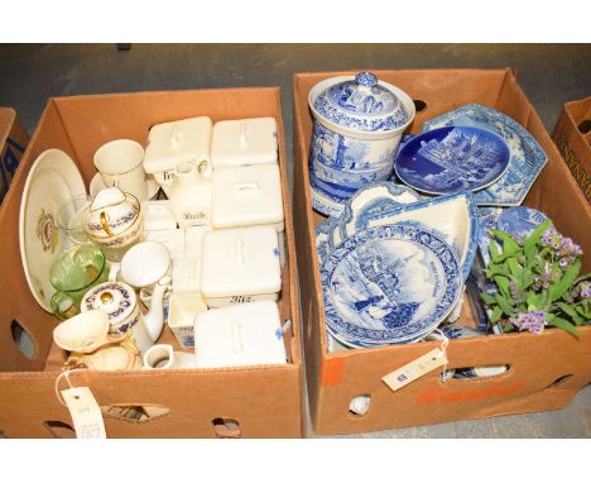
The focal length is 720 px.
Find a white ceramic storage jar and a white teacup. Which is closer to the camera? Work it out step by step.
White ceramic storage jar: pixel (240, 266), depth ≈ 115.9 cm
White teacup: pixel (123, 167), depth ≈ 140.5 cm
Compare the depths: 115.9 < 140.5
Closer: white ceramic storage jar
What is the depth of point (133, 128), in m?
1.430
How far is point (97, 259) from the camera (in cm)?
127.7
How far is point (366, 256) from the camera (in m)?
1.180
